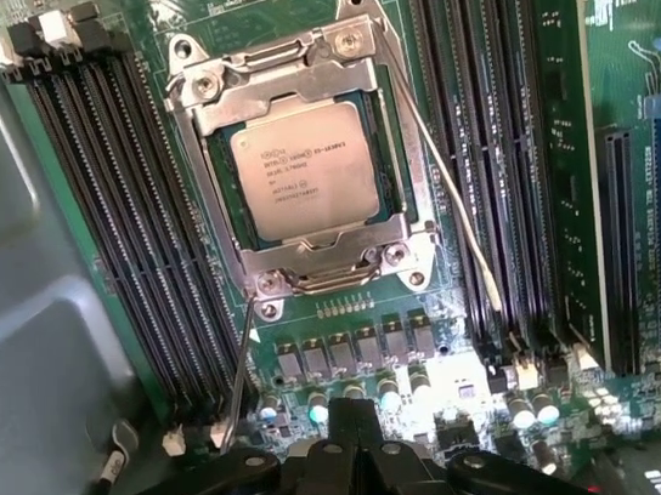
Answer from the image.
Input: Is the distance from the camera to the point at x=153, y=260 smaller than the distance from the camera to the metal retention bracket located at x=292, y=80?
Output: No
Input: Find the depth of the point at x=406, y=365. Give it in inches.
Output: 7.4 inches
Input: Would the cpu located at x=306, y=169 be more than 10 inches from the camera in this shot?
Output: No
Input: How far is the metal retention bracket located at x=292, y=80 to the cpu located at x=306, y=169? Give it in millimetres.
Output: 27 millimetres
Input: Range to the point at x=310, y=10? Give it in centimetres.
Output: 14.9 centimetres
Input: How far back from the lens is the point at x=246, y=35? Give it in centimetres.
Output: 15.1 centimetres
